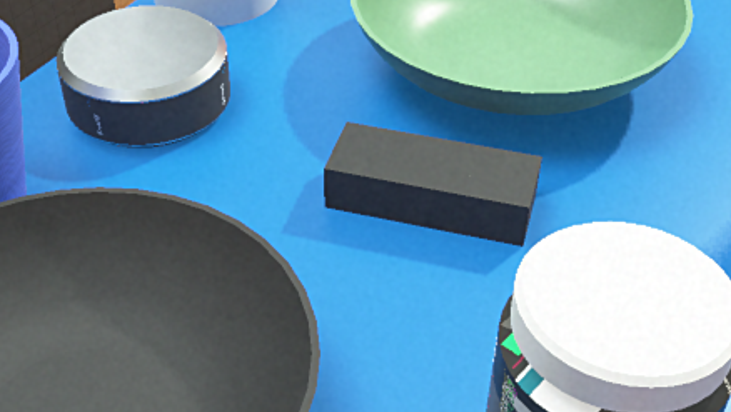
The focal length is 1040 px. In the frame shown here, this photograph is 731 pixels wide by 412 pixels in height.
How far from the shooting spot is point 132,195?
423 millimetres

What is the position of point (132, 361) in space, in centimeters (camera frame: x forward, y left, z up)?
(40.7, 9.2, -6.1)

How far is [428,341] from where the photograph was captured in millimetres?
422

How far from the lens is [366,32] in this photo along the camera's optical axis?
51.9cm

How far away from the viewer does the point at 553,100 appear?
1.599 ft

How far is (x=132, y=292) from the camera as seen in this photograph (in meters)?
0.423

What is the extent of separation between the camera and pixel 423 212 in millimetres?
468

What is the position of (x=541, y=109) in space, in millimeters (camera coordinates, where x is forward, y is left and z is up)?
(496, -84, 46)

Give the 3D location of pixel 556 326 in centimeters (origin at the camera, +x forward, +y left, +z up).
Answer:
(27.2, -5.0, -3.2)

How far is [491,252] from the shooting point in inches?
18.18

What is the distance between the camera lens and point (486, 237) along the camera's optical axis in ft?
1.533

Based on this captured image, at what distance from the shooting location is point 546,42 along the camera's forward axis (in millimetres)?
584
